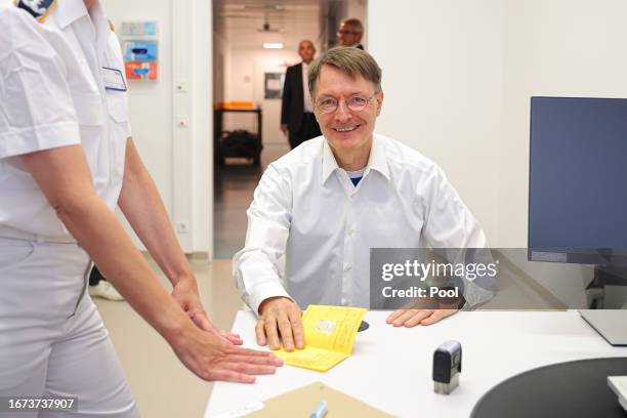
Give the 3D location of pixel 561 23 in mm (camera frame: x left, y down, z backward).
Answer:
(-1580, -1183, -4395)

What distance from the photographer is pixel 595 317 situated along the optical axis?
5.71 ft

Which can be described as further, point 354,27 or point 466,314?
point 354,27

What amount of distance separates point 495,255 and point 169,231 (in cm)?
97

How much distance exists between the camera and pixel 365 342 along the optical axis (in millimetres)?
1567

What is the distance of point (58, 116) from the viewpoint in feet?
3.88

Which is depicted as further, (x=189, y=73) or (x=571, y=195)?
(x=189, y=73)

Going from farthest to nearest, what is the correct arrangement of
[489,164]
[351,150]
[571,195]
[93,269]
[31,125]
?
[489,164]
[93,269]
[351,150]
[571,195]
[31,125]

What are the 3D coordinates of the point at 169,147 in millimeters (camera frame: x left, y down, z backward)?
(1180, -508, -5664)

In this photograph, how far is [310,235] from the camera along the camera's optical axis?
2.22 meters

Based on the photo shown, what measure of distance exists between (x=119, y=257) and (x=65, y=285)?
0.20 m

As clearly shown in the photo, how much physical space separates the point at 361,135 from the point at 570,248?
809mm

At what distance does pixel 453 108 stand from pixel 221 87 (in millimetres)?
11930

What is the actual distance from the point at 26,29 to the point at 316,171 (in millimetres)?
1207

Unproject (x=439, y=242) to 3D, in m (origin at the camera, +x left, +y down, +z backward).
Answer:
(-0.40, 0.11, -2.22)

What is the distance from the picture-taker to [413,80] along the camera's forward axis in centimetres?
557

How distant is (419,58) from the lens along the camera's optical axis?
5547 millimetres

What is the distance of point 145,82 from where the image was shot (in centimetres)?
557

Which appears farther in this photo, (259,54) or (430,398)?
(259,54)

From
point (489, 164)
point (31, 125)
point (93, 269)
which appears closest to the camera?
point (31, 125)

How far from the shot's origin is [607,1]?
149 inches

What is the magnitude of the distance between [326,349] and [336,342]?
0.09 ft

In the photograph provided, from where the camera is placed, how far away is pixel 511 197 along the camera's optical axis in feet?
17.6
